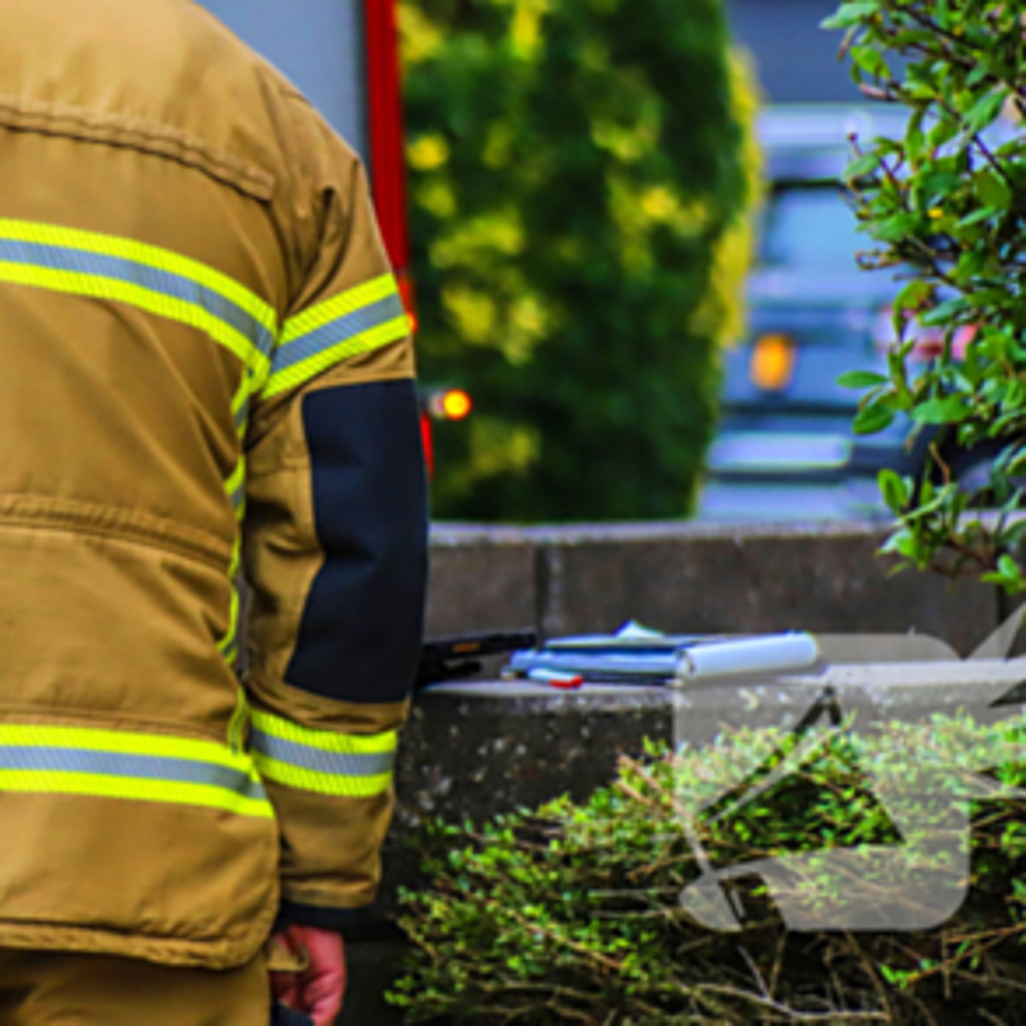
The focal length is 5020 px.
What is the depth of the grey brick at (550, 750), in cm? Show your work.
Opposite edges: (400, 742), (671, 742)
Real span ≈ 36.6 cm
Apparent span = 671 - 400 = 271 px
Distance = focal length × real span / apparent span = 5020 × 36.6 / 271 = 678.0 cm
